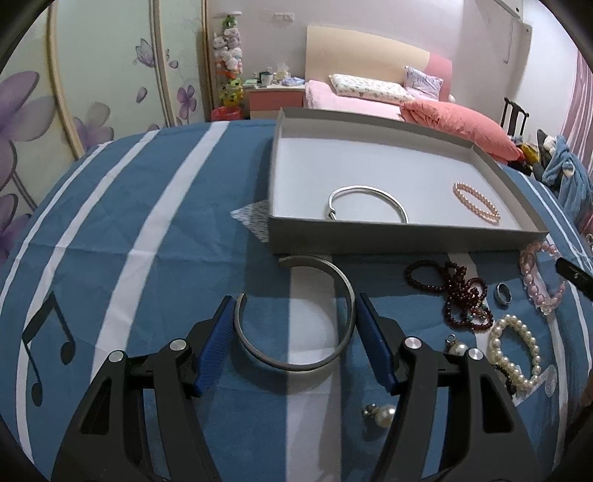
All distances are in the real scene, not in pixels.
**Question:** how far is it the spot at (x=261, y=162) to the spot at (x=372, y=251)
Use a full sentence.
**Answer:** The distance separating the spot at (x=261, y=162) and the spot at (x=372, y=251) is roughly 5.8 inches.

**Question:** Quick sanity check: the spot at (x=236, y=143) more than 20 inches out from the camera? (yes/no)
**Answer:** no

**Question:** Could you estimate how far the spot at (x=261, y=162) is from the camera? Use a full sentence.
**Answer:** The distance from the camera to the spot at (x=261, y=162) is 9.0 inches.

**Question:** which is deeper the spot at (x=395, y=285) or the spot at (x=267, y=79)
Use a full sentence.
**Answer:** Comparing the spot at (x=267, y=79) and the spot at (x=395, y=285), the more distant object is the spot at (x=267, y=79).

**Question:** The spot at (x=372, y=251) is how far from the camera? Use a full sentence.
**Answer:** The spot at (x=372, y=251) has a depth from the camera of 5.9 inches.

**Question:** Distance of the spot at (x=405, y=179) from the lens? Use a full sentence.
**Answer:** The distance from the camera to the spot at (x=405, y=179) is 8.8 inches.

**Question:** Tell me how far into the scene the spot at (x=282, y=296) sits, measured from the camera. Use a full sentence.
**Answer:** The distance between the lens and the spot at (x=282, y=296) is 5.3 inches.

